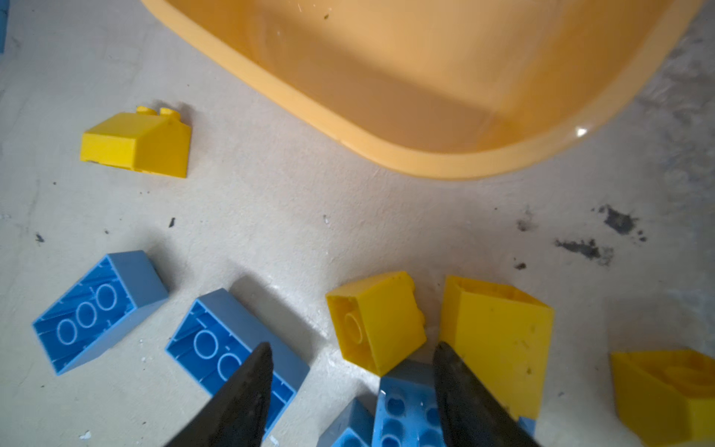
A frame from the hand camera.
The horizontal offset in the image from the tool tip to the blue lego located at <406, 406> is 0.024 metres to the right.
In the photo, the small yellow lego located at <375, 320> is found to the right of the gripper.
Moving straight along its axis, the tool tip reaches the level of the small yellow lego located at <375, 320> after 0.013 metres.
In the eye-in-hand camera, the up/down gap between the gripper's aim and the blue lego located at <406, 406> is 0.026 metres down.
